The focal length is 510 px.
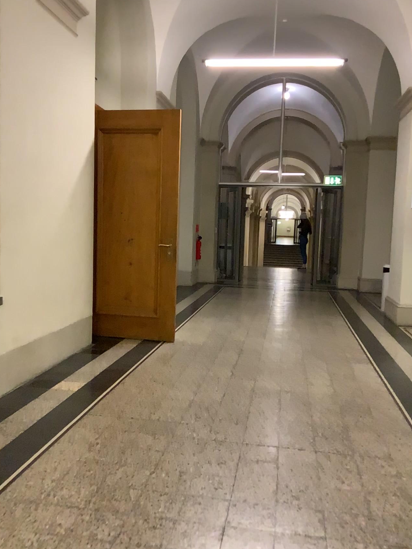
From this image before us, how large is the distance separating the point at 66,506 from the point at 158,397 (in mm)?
1410

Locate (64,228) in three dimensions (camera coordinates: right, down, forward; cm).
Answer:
(-122, -39, 441)

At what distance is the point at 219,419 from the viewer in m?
3.19

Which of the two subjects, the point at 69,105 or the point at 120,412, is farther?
the point at 69,105

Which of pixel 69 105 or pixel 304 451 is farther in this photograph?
pixel 69 105

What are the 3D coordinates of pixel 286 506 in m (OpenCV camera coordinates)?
(0.35, 1.01, 2.24)

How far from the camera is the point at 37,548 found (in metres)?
1.90

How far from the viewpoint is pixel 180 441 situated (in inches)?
112

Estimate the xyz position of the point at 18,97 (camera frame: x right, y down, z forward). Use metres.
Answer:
(-1.30, -1.22, 3.52)

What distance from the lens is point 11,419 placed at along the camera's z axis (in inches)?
121

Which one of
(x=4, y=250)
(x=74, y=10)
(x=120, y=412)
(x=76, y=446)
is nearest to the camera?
(x=76, y=446)

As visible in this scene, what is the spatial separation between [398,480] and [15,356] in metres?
2.58

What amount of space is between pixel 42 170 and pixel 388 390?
122 inches

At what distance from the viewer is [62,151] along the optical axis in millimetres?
4274

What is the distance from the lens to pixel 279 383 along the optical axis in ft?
13.0

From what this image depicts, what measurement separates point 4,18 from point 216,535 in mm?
3291

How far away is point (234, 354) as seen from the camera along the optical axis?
479 cm

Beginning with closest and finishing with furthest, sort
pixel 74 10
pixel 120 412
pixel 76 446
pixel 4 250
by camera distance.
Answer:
1. pixel 76 446
2. pixel 120 412
3. pixel 4 250
4. pixel 74 10

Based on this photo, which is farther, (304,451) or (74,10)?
(74,10)

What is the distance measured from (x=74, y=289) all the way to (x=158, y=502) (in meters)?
2.78

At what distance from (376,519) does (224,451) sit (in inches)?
33.4

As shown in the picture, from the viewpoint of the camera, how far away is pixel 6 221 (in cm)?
346

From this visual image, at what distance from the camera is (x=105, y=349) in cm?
475
